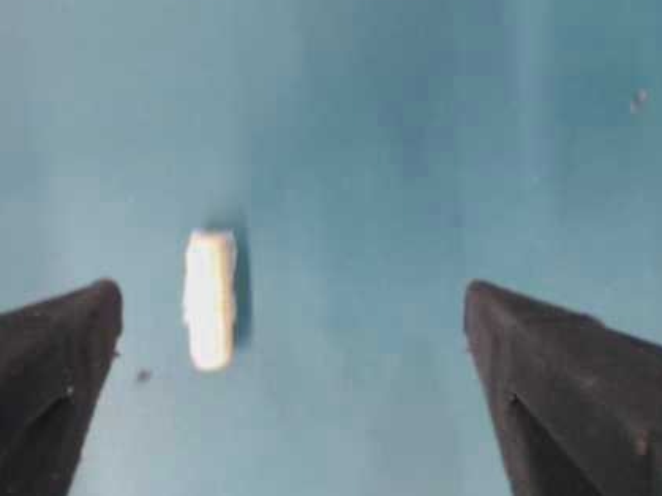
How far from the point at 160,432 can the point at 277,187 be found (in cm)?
5.3

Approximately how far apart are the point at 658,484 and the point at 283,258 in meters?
0.113

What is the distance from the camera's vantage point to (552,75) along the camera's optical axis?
18.2cm

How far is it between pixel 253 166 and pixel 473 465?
0.070m

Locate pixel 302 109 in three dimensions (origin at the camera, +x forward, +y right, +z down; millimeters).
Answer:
(184, -5, -25)

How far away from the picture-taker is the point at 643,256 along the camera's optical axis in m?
0.187

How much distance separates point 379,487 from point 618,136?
79mm

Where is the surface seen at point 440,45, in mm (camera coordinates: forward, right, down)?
(181, 19, -36)

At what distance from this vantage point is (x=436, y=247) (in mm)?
188

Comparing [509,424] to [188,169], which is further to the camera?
[188,169]

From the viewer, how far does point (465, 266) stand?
189mm

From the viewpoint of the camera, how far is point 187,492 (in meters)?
0.199

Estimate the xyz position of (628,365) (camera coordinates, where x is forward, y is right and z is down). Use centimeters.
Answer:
(10.7, 3.1, 1.2)

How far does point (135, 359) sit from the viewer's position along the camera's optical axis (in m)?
0.194

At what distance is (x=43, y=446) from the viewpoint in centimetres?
13.0

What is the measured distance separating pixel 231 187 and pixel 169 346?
33mm

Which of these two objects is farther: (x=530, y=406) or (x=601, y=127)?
(x=601, y=127)

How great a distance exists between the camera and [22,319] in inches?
5.06

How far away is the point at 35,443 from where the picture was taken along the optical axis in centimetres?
13.0

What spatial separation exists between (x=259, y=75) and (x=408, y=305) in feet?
0.164

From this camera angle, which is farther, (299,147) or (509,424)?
(299,147)
